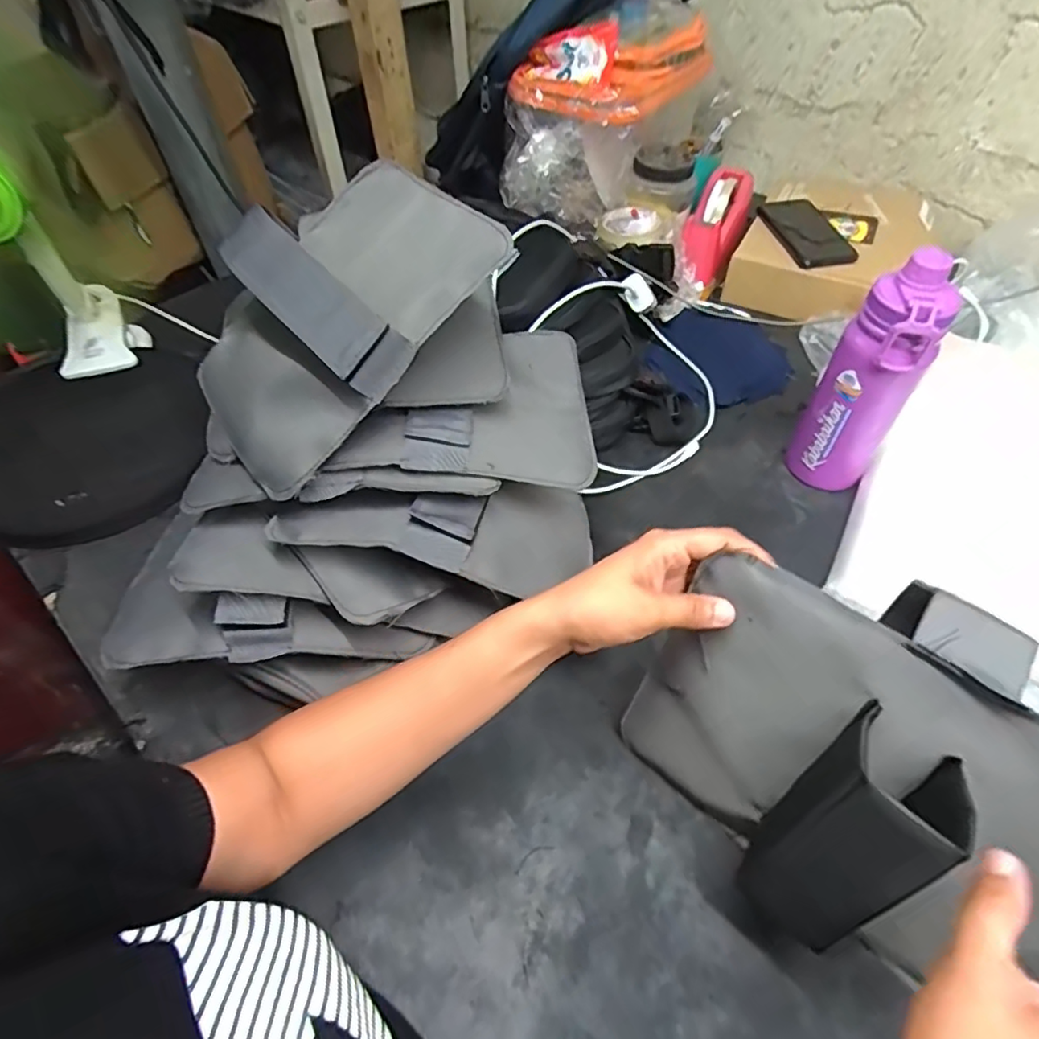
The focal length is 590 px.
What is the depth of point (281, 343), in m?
0.424
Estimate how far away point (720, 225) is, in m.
0.816
